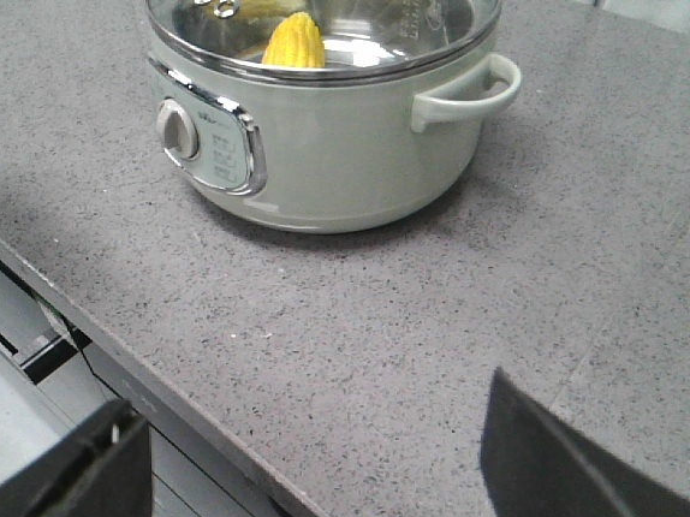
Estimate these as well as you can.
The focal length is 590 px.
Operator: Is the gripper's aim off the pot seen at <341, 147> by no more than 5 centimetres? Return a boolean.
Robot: true
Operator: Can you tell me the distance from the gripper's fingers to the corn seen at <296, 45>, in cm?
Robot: 38.0 centimetres
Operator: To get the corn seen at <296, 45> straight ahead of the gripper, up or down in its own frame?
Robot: up
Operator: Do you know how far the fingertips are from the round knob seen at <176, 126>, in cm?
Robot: 30.0 centimetres
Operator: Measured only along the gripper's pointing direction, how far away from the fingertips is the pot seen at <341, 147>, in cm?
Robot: 26.1 centimetres
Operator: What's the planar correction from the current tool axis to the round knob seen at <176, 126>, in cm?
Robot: left by 8.5 centimetres; up by 2.7 centimetres
